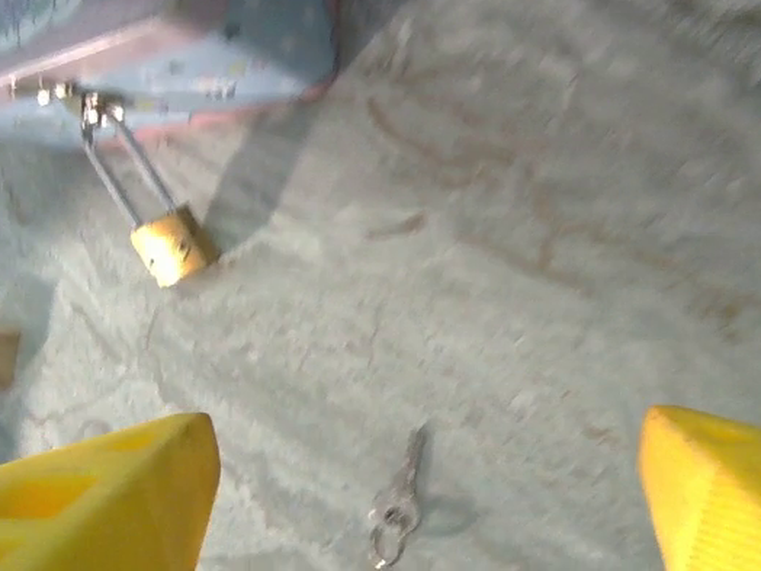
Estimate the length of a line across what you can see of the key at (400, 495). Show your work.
True span ~ 1.4 cm
Edge pixels: (385, 487), (422, 508)
Apparent span = sqrt((422 - 385)**2 + (508 - 487)**2) = 43 px
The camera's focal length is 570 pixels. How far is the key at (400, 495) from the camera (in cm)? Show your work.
Distance from the camera = focal length * true span / apparent span = 570 * 1.4 / 43 = 18.6 cm
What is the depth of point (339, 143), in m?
0.213
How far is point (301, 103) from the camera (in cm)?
22.4
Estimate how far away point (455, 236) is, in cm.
18.7
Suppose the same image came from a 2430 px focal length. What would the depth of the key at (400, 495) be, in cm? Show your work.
Distance from the camera = focal length * true span / apparent span = 2430 * 1.4 / 43 = 79.1 cm
